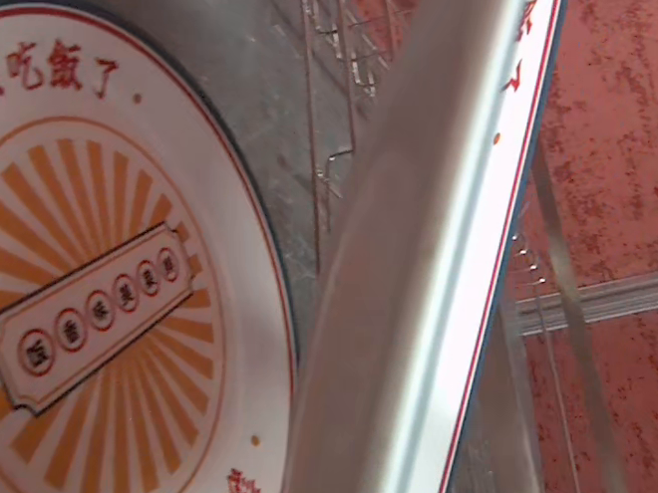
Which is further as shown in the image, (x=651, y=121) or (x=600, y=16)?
(x=651, y=121)

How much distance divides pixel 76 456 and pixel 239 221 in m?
0.11

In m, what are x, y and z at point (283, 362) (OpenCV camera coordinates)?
(-0.019, 0.041, 0.264)

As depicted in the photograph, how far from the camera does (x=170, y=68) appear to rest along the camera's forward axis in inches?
9.47

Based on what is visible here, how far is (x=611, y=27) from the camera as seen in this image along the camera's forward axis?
0.64 m

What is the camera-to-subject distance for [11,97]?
0.18m

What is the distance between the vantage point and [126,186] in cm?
21.7

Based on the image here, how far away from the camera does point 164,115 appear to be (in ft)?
0.78

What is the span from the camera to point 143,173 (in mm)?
227

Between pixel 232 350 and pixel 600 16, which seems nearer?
pixel 232 350

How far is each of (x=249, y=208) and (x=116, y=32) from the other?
3.36 inches

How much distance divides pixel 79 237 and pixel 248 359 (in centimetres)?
8.6

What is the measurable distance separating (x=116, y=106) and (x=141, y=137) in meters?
0.01

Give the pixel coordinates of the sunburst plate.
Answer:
(423, 268)

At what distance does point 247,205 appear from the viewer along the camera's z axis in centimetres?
27.1

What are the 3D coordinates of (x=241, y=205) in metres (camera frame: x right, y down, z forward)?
(-0.036, -0.016, 0.269)

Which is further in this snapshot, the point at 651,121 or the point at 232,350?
the point at 651,121

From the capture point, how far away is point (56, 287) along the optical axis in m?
0.18
